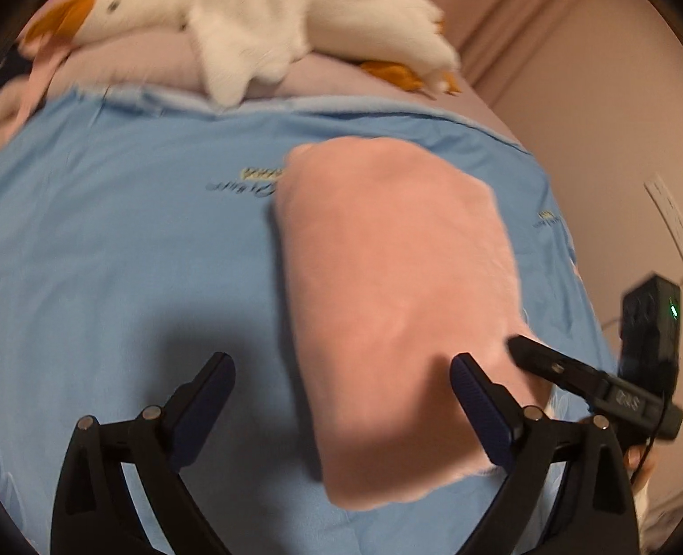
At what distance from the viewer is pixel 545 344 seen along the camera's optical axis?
1.002ft

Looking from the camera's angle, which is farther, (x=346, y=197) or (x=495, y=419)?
(x=346, y=197)

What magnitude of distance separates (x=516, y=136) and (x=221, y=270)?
1.442 meters

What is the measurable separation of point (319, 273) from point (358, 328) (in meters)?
0.038

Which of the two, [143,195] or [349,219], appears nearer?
[349,219]

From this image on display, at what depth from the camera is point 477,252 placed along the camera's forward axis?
6.23 inches

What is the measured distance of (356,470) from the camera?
106mm

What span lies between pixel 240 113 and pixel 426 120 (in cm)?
26.4

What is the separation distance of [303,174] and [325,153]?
2.3 cm

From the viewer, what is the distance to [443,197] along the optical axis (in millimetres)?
172

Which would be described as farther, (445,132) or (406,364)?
(445,132)

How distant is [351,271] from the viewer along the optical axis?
0.458ft

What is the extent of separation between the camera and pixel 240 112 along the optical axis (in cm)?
25.4

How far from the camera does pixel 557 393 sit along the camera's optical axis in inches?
10.57

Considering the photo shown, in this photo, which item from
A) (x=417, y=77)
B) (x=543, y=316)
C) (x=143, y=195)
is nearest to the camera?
(x=143, y=195)

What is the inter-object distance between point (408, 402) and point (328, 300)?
0.210 ft

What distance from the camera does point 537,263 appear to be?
39.9 centimetres

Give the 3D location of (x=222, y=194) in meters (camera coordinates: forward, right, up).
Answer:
(0.216, -0.106, 0.074)

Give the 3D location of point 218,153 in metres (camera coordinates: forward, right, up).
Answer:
(0.229, -0.123, 0.123)

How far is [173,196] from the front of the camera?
0.194 meters

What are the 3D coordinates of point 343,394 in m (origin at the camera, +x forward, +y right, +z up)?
(0.118, 0.001, -0.054)

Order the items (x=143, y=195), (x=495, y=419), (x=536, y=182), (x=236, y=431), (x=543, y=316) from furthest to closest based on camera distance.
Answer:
(x=536, y=182) > (x=543, y=316) > (x=143, y=195) > (x=236, y=431) > (x=495, y=419)

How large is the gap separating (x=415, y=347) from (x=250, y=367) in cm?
10.6
